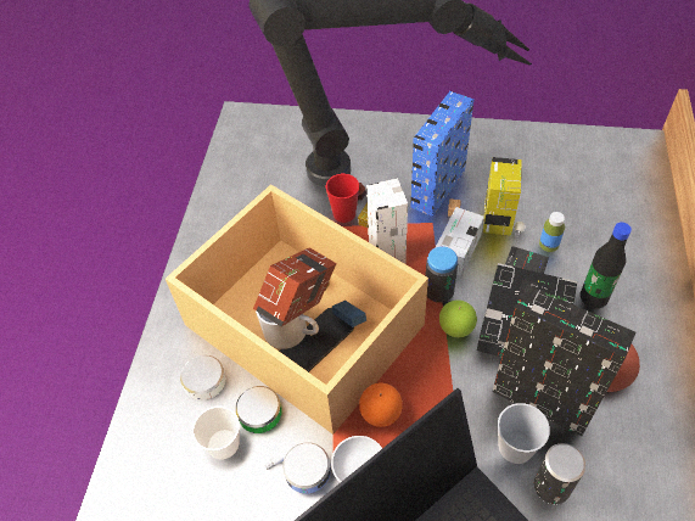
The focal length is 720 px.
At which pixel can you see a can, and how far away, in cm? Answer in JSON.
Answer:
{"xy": [203, 377], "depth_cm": 139.6}

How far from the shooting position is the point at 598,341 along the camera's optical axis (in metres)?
1.099

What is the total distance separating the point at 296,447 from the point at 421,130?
0.690 metres

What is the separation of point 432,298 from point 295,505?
1.642ft

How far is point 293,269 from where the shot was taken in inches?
50.94

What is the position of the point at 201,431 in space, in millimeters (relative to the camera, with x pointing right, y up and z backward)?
(-267, -313, -1320)

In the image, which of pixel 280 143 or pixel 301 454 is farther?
pixel 280 143

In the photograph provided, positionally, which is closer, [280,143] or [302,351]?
[302,351]

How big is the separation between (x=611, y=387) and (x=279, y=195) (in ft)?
2.497

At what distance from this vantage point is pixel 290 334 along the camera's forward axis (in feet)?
4.648

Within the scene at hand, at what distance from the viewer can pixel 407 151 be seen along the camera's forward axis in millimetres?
1783

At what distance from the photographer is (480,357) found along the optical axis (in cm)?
143.4

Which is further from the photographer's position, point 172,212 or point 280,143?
point 172,212

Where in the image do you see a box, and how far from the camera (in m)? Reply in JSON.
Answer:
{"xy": [461, 235], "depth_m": 1.531}

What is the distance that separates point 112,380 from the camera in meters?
2.281

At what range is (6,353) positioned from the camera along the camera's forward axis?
235.7 centimetres

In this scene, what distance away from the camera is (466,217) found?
5.119ft

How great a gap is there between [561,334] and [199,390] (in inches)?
27.02

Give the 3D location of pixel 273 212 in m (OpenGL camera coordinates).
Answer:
(-0.159, 0.104, -1.542)
